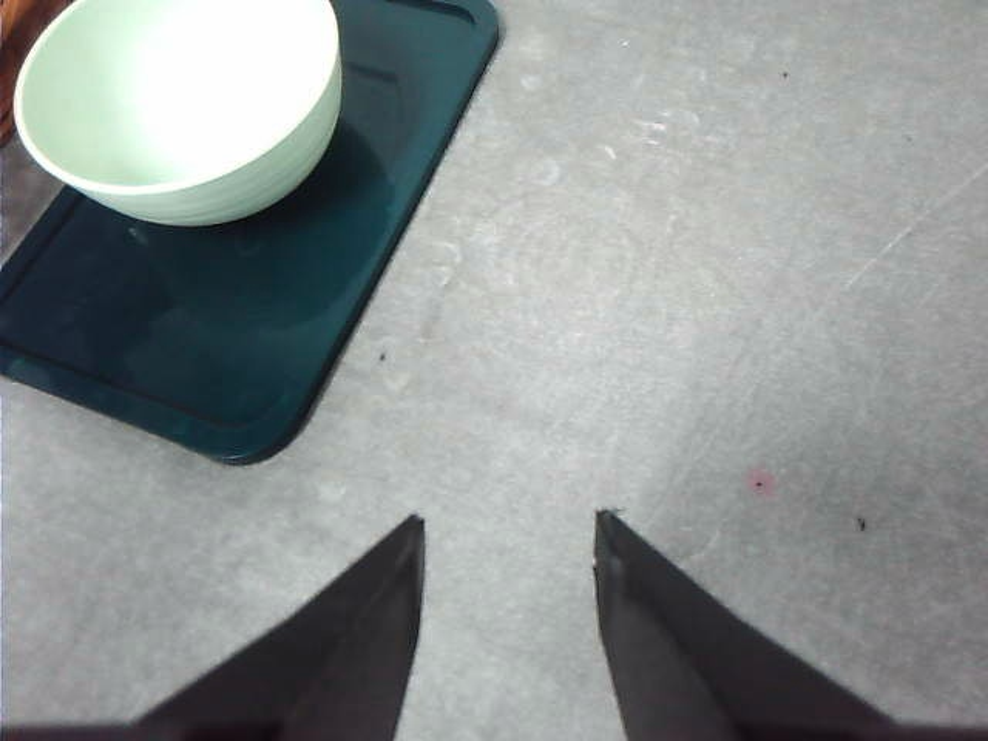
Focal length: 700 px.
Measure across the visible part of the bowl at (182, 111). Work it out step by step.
True size ≈ 12.4 cm
Opposite edges: (14, 112), (337, 112)
Size in the image = 337 - 14 = 323 px
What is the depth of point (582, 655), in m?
0.243
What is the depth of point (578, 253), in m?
0.309
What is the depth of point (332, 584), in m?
0.097
